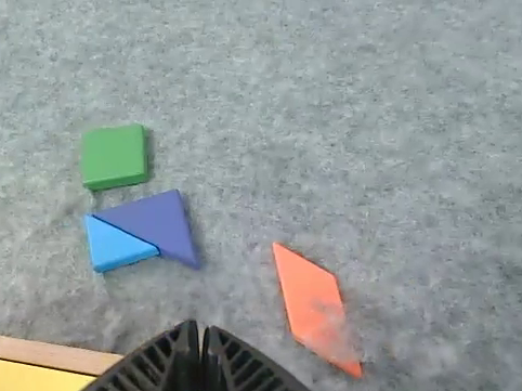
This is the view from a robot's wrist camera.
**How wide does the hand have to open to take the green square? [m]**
~0.040 m

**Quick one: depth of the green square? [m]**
~0.278 m

